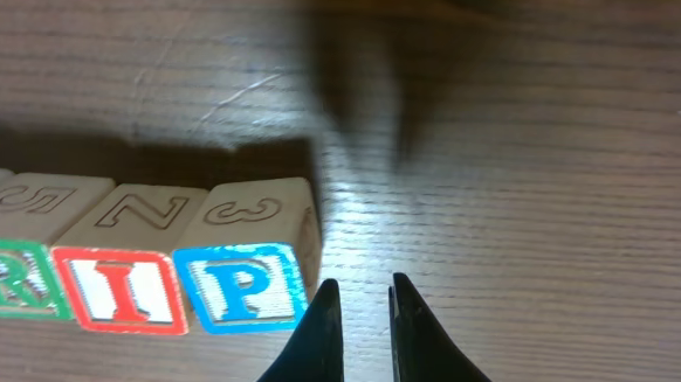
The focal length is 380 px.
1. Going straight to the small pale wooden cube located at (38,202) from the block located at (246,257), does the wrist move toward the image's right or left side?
Left.
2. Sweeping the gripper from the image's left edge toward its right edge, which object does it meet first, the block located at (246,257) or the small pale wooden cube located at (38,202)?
The small pale wooden cube.
